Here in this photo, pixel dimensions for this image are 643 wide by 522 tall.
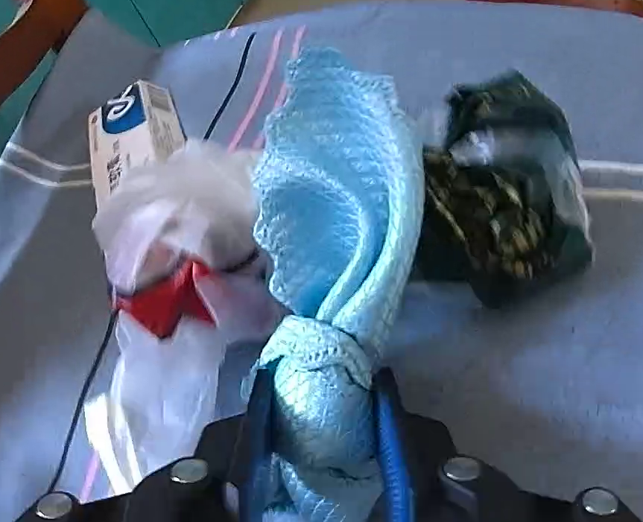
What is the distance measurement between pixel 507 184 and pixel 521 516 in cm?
8.3

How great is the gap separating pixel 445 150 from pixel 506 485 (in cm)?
8.7

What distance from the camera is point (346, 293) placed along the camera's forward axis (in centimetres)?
10.7

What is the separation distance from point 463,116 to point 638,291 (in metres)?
0.08

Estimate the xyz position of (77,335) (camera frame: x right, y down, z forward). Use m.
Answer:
(-0.114, 0.034, 0.191)

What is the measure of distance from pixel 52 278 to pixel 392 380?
0.20 metres

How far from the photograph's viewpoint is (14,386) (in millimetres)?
188

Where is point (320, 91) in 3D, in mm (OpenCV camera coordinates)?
(0, -43, 110)

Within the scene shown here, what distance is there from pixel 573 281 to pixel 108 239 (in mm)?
149

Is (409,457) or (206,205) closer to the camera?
(409,457)

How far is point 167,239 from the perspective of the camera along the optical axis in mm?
123

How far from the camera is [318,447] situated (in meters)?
0.10

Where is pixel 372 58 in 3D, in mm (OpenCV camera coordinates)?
(25, -101, 211)

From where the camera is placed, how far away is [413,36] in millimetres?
209

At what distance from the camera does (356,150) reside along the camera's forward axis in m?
0.11

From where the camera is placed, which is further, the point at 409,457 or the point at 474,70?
the point at 474,70

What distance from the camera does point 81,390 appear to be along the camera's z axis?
0.571ft

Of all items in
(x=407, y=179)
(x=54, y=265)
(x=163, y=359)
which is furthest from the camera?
(x=54, y=265)

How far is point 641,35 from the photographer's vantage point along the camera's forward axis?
170 millimetres

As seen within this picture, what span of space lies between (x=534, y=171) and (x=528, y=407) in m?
0.07

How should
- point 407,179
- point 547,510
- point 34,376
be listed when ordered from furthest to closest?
point 34,376 > point 407,179 > point 547,510

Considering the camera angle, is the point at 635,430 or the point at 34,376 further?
the point at 34,376

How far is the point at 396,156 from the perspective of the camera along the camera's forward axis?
4.00 inches
